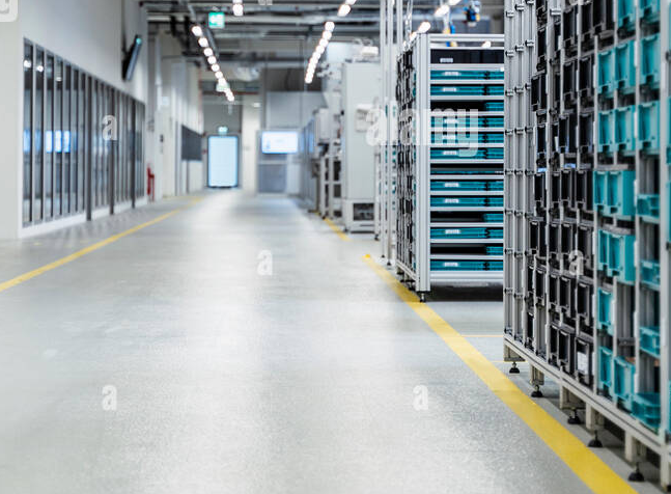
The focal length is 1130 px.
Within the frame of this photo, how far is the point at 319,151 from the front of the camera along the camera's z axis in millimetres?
30332

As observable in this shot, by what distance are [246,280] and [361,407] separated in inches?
266

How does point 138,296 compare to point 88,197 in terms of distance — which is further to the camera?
point 88,197

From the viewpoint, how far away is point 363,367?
7.17 meters

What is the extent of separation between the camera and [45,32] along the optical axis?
20.3 meters

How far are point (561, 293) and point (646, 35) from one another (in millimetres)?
1760

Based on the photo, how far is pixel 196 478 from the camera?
4.68 metres

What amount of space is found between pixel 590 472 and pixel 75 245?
14.5m

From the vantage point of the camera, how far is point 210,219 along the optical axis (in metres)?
27.2

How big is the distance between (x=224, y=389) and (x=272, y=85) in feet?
156

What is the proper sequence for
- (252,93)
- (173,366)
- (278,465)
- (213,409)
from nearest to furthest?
(278,465) < (213,409) < (173,366) < (252,93)

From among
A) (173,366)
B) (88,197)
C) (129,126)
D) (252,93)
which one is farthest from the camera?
(252,93)

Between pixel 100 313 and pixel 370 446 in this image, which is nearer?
pixel 370 446

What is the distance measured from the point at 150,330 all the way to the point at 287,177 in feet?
145

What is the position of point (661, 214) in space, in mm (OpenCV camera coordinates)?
(1228, -121, 4172)

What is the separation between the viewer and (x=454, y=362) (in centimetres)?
742

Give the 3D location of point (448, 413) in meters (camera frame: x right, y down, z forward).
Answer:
(0.59, 0.86, 5.85)

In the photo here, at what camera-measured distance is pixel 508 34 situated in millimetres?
6973

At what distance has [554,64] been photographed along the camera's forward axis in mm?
5845

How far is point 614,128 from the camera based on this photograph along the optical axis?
4.79 meters

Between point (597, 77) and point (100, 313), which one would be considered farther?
point (100, 313)

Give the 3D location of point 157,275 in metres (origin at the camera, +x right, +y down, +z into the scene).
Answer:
(-2.06, 0.32, 13.33)

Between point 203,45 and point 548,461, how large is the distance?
118ft
